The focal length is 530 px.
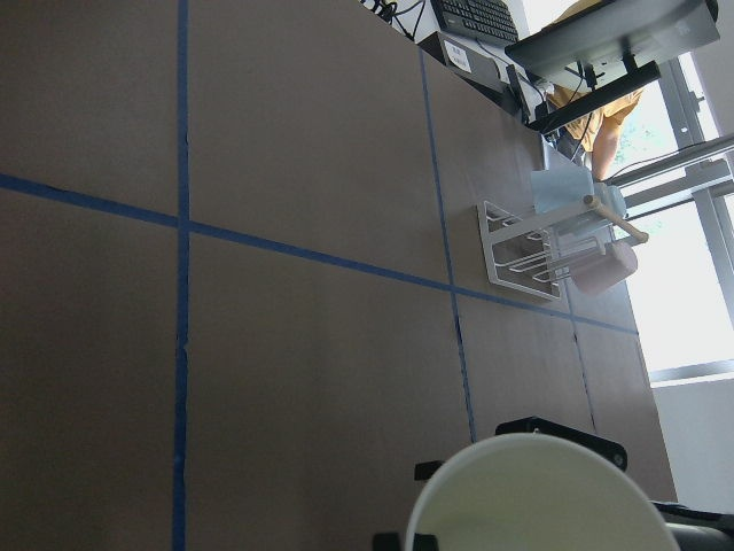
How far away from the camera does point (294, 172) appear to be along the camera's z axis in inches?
21.87

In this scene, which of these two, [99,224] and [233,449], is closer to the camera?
[99,224]

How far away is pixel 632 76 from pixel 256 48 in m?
0.91

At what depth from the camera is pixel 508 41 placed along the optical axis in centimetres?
141.3

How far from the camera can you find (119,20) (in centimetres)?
44.8

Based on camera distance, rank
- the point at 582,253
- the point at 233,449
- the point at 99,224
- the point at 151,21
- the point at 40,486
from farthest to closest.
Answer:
1. the point at 582,253
2. the point at 151,21
3. the point at 233,449
4. the point at 99,224
5. the point at 40,486

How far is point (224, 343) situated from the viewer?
0.44 meters

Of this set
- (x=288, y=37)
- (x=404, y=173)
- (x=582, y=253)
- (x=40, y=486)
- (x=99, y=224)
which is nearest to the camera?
(x=40, y=486)

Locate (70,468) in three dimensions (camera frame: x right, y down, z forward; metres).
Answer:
(-0.187, 0.120, 0.334)

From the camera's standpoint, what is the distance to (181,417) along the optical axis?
0.40 metres

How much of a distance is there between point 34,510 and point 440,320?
0.48m

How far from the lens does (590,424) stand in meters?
0.95

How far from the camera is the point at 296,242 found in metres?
0.53

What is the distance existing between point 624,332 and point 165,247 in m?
1.11

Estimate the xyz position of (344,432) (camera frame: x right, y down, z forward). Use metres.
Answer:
(-0.022, 0.147, 0.513)

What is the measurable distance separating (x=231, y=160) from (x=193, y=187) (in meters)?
0.06

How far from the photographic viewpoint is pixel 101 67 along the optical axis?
423mm

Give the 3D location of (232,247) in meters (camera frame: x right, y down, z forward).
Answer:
(-0.120, -0.028, 0.472)

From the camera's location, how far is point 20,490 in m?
0.31

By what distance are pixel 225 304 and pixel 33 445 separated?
172 mm

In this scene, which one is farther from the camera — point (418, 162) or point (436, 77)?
point (436, 77)

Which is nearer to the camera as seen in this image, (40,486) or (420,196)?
(40,486)

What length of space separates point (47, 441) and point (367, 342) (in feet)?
1.03
